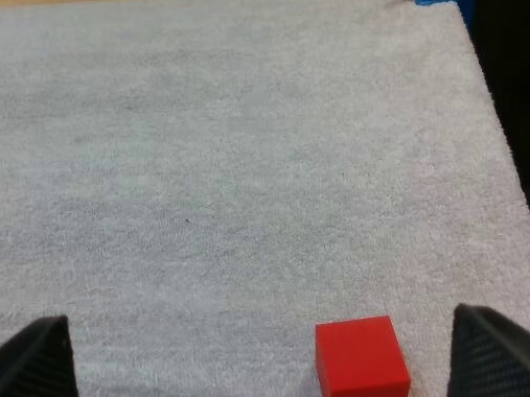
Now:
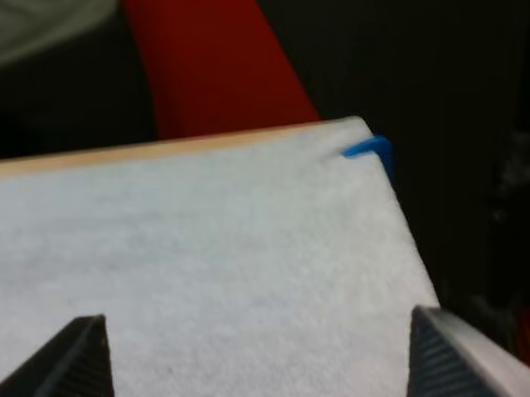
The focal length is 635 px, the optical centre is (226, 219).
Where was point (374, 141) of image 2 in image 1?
out of view
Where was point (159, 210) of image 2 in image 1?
[190, 50]
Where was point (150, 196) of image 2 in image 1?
[180, 35]
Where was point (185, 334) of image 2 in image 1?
[208, 184]
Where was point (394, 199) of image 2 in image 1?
[473, 52]
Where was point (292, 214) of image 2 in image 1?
[346, 63]
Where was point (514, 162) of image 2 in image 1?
out of view
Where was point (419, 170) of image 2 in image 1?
[495, 46]
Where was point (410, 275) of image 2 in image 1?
[486, 136]
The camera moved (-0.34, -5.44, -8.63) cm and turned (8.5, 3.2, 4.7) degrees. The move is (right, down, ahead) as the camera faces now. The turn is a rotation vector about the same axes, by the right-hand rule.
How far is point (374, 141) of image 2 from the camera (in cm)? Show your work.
Same point in image 1: out of view, so can't triangulate
Estimated depth ≈ 73.4 cm
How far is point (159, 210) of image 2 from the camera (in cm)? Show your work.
Same point in image 1: (190, 50)
Lens distortion: small
Without the rotation = (190, 50) rotated by (-8.5, -3.2, -4.7) degrees = (146, 152)
Disparity in y = 152 − 210 = -58 px
Pixels from centre = 152 − 219 = -67 px
Depth = (focal length × move down − pixels from centre × move ahead) ÷ disparity = (635 × (-5.44) − (-67) × (-8.63)) ÷ (-58) = (-3454.4 − 578.21) ÷ (-58) = -4032.61 ÷ (-58) = 69.5 cm
